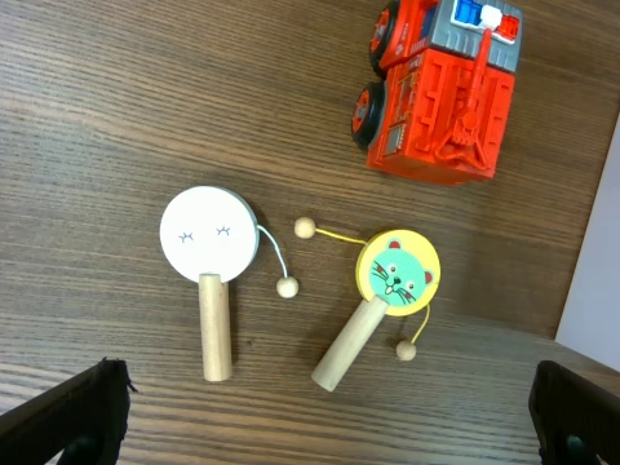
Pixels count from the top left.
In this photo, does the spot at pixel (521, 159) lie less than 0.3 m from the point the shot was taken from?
Yes.
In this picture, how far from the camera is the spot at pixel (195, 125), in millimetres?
223 mm from the camera.
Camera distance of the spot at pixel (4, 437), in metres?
About 0.064 m.
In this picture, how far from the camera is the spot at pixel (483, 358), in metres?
The spot at pixel (483, 358) sits about 0.262 m away.
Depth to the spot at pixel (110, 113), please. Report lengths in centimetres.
That's 21.7 cm.
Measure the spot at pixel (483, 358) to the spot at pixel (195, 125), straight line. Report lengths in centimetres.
My estimate is 22.2 cm.
